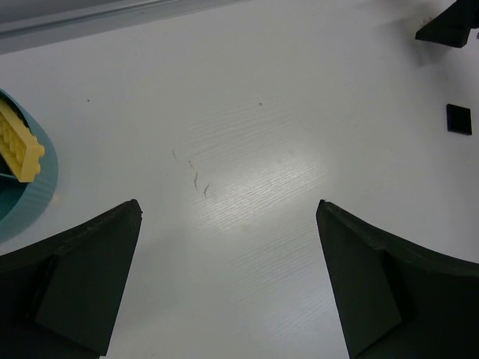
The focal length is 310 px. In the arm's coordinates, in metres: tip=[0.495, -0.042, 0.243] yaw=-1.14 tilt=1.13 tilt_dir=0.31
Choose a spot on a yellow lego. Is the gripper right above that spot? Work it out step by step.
Yellow lego: pixel (14, 138)
Going straight down, the gripper lands at: (188, 232)
Gap right in the image ≈ -0.152 m
Gap up in the image ≈ 0.070 m
Image right, in the arm's axes = (cos(yaw), sin(yaw)) = (cos(-1.14), sin(-1.14)) = (0.418, -0.909)
Image up, in the arm's axes = (-sin(yaw), cos(yaw)) = (0.909, 0.418)
Move = gap right * image right + gap up * image up = -0.152 * (0.418, -0.909) + 0.070 * (0.909, 0.418) = (0.000, 0.167) m
Target = tip + move = (0.495, -0.042) + (0.000, 0.167) = (0.495, 0.125) m
Length of the move = sqrt(0.000^2 + 0.167^2) = 0.167 m
Lined up (within 0.02 m)? 0.167 >= 0.02, so no
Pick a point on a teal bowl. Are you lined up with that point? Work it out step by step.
Teal bowl: pixel (35, 194)
Going straight down, the gripper lands at: (188, 232)
Gap right in the image ≈ -0.140 m
Gap up in the image ≈ 0.029 m
Image right, in the arm's axes = (cos(yaw), sin(yaw)) = (cos(-1.14), sin(-1.14)) = (0.418, -0.909)
Image up, in the arm's axes = (-sin(yaw), cos(yaw)) = (0.909, 0.418)
Move = gap right * image right + gap up * image up = -0.140 * (0.418, -0.909) + 0.029 * (0.909, 0.418) = (-0.032, 0.139) m
Target = tip + move = (0.495, -0.042) + (-0.032, 0.139) = (0.463, 0.097) m
Length of the move = sqrt((-0.032)^2 + 0.139^2) = 0.143 m
Lined up (within 0.02 m)? 0.143 >= 0.02, so no
